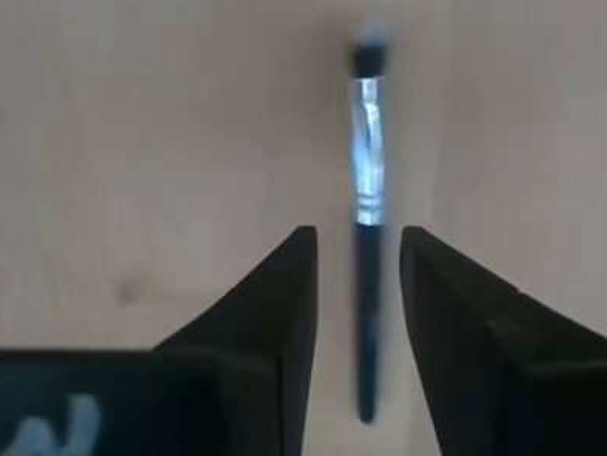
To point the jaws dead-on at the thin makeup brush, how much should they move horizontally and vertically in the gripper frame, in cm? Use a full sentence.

Pointing the fingers straight at the thin makeup brush calls for a shift of 0.6 centimetres to the right and 0.2 centimetres up.

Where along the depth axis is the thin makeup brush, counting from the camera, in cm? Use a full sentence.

Relative to the camera, the thin makeup brush sits at a depth of 14.2 centimetres.

